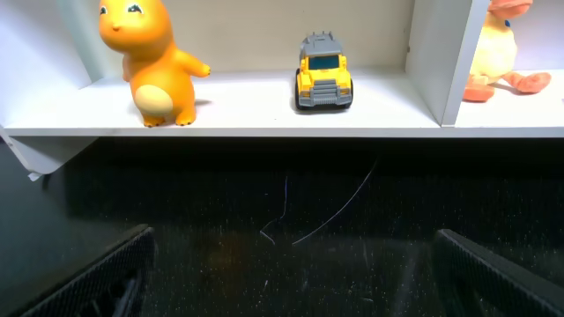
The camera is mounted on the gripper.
Operator: Tell me how far into the scene the yellow toy truck at <323, 73> sits, measured from the camera. Give it in meters.
Robot: 0.305 metres
Operator: Give me the range from the camera to pixel <61, 108>. Give it in meters.
Robot: 0.411 metres
Operator: Please report the distance between the lens and pixel <330, 292>. Give it in meters.
Robot: 0.244 metres
Operator: Okay, pixel <375, 193> versus pixel <159, 62>: which one's closer to the camera?
Robot: pixel <159, 62>
Operator: distance from camera to pixel <477, 192>? Give it in meters.
Robot: 0.331 metres
